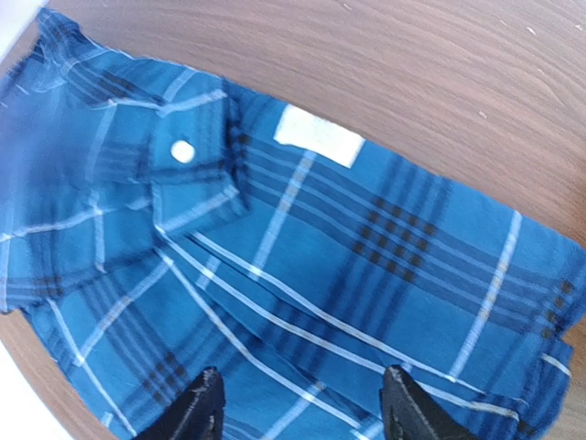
Prompt: Someone sees this photo reflected in a mirror. Which half, left or right, should they look at to find the white button @ (181,150)? Answer in JSON.
Response: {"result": "right"}

Prompt: Sliding the white button @ (181,150) straight sideways out of the frame, which way is the shorter trip, right or left? Answer in JSON.
Response: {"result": "left"}

